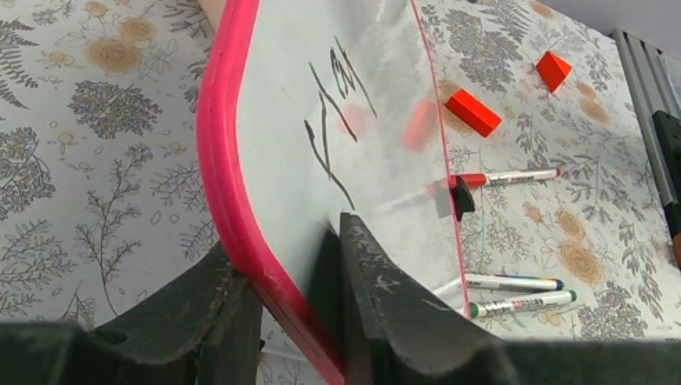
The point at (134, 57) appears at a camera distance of 44.9 centimeters.
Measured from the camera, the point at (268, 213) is 11.2 centimeters away.
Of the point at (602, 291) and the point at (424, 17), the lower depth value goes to the point at (602, 291).
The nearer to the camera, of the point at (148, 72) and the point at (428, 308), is the point at (428, 308).
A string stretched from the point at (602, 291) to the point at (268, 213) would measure 45.0 centimeters.
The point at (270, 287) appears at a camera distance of 10.8 centimeters.
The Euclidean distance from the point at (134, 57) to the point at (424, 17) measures 36.4 centimeters.
